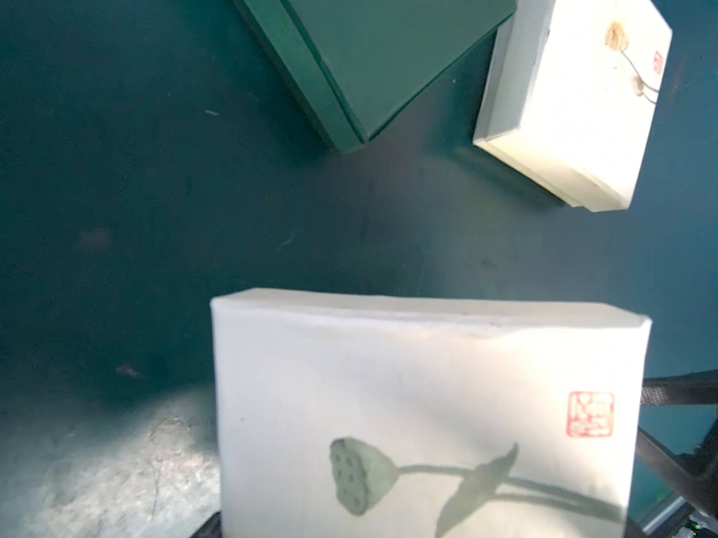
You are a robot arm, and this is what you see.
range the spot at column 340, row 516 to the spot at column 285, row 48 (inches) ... 5
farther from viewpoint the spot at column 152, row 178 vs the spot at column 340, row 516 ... spot at column 152, row 178
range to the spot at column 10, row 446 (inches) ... 5
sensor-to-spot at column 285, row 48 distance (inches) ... 5
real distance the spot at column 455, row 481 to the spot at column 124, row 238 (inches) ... 5
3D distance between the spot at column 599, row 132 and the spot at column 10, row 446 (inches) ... 9
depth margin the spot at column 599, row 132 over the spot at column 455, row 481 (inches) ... 4
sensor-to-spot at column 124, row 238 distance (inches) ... 5
